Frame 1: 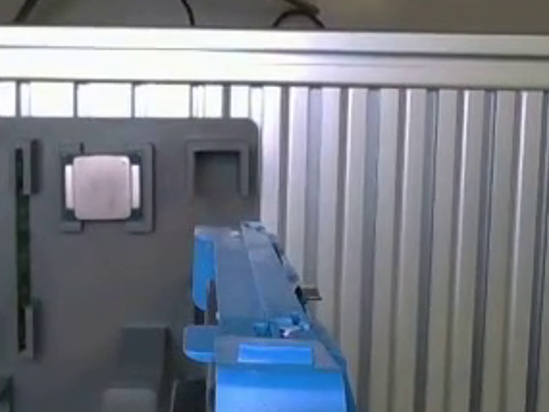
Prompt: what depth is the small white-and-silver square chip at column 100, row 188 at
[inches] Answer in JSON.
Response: {"answer_in": 19.2}

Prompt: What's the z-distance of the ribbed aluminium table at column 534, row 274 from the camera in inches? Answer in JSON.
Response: {"answer_in": 21.8}

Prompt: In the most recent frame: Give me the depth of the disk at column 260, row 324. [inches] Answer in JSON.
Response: {"answer_in": 5.6}

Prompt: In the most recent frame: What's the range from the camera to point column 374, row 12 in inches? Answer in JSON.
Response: {"answer_in": 51.7}

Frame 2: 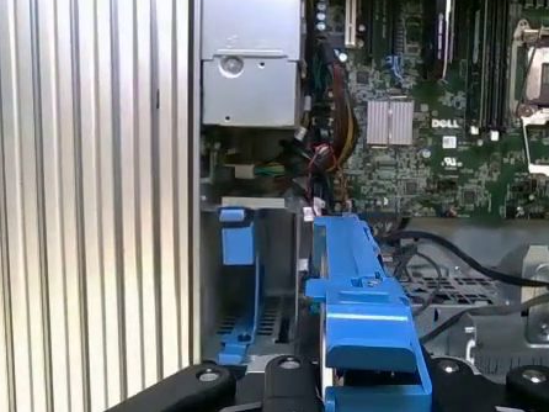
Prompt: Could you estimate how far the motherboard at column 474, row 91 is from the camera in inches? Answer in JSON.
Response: {"answer_in": 18.0}

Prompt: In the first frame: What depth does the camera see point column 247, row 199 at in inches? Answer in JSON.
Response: {"answer_in": 20.2}

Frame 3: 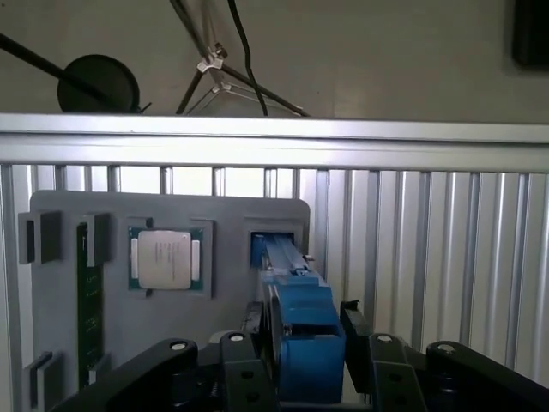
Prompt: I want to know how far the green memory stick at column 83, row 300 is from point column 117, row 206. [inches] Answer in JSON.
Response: {"answer_in": 2.7}

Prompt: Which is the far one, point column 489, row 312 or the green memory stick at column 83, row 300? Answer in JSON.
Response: {"answer": "point column 489, row 312"}

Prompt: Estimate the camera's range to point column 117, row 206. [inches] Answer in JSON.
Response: {"answer_in": 9.6}

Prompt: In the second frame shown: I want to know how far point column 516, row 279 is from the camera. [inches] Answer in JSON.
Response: {"answer_in": 15.9}

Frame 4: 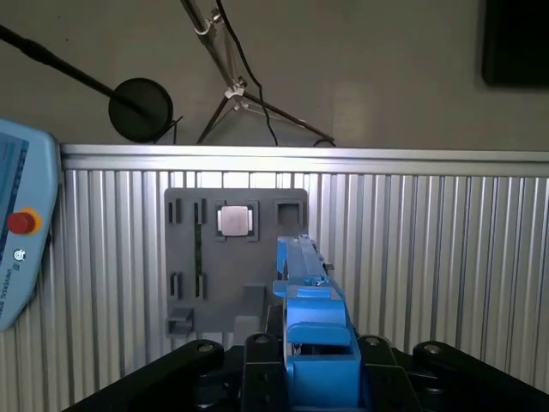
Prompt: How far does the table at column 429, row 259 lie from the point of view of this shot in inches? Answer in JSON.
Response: {"answer_in": 19.8}

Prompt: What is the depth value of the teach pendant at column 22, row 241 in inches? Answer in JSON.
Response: {"answer_in": 18.3}

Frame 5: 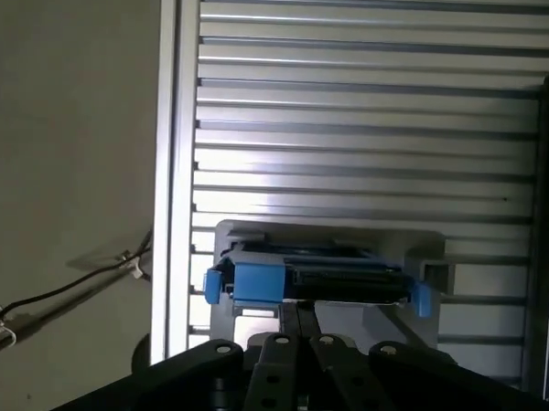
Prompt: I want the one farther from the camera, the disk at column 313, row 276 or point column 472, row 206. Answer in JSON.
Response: {"answer": "point column 472, row 206"}

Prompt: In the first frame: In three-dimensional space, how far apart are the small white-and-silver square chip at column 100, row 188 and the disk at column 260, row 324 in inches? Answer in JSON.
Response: {"answer_in": 14.3}

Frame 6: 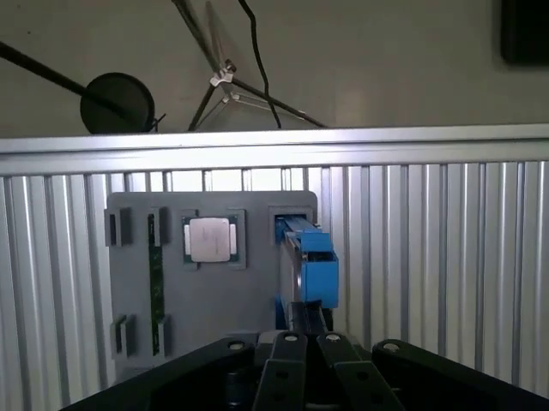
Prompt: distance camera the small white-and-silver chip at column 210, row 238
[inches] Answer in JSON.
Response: {"answer_in": 12.6}

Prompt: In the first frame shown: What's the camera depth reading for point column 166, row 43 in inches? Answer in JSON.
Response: {"answer_in": 19.7}

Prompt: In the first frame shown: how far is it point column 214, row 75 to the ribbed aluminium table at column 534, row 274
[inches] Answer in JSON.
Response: {"answer_in": 10.3}

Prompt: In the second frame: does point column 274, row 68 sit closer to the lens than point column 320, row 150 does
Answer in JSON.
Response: {"answer": true}

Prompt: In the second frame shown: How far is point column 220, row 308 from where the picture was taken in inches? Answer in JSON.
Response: {"answer_in": 16.9}

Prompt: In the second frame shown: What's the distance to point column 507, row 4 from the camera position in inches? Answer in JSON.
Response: {"answer_in": 17.5}

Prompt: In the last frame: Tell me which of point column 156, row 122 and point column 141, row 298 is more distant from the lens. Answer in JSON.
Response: {"answer": "point column 156, row 122"}

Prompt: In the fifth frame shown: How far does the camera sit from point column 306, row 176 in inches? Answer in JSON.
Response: {"answer_in": 13.5}

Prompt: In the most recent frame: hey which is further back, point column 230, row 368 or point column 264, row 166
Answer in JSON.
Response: {"answer": "point column 264, row 166"}

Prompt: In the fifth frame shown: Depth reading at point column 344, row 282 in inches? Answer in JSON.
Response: {"answer_in": 7.6}

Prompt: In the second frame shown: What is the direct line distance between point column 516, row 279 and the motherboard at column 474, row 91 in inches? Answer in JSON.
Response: {"answer_in": 7.2}

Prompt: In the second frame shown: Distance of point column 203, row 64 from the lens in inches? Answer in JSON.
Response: {"answer_in": 13.2}

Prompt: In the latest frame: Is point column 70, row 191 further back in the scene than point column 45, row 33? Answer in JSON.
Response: {"answer": false}

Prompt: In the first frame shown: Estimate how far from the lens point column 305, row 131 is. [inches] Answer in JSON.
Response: {"answer_in": 20.5}

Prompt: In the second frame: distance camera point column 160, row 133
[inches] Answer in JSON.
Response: {"answer_in": 20.7}

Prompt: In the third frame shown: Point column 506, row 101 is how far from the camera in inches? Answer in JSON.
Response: {"answer_in": 42.0}

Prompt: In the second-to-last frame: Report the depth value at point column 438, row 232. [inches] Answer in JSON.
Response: {"answer_in": 13.6}

